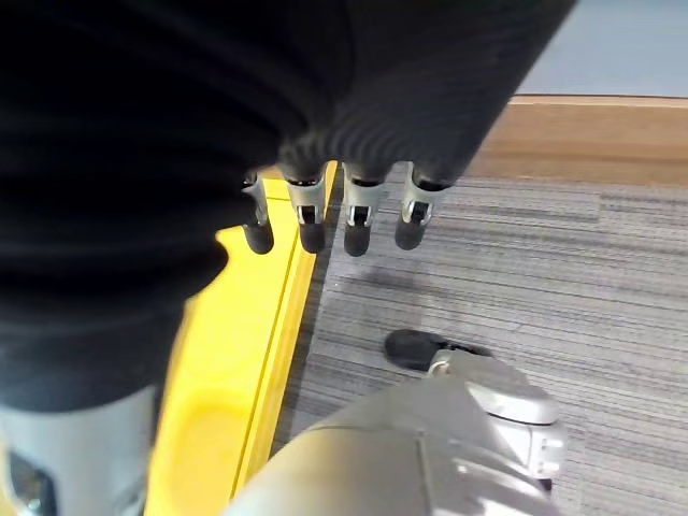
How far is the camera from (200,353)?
435 millimetres

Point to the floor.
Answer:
(515, 269)

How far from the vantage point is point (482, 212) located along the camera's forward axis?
60.8 cm

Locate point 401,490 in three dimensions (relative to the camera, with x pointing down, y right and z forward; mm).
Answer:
(84, 28, 133)

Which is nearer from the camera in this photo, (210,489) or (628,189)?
(210,489)

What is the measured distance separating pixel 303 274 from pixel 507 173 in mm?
425

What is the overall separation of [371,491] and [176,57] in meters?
0.14

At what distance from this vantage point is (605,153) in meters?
0.50

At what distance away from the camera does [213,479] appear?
392 millimetres

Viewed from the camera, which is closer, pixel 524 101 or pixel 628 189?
pixel 524 101

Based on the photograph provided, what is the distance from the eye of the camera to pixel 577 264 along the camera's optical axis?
1.811 feet

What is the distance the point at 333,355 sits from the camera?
0.62m

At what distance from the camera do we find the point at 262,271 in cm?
43.6

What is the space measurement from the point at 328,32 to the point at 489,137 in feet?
1.83

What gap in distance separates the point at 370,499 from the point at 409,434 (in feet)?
0.16

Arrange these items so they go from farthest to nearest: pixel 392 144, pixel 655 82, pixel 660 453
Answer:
pixel 660 453, pixel 655 82, pixel 392 144

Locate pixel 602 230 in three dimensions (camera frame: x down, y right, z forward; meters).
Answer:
(-0.073, 0.449, 0.559)

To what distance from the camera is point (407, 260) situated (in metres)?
0.62
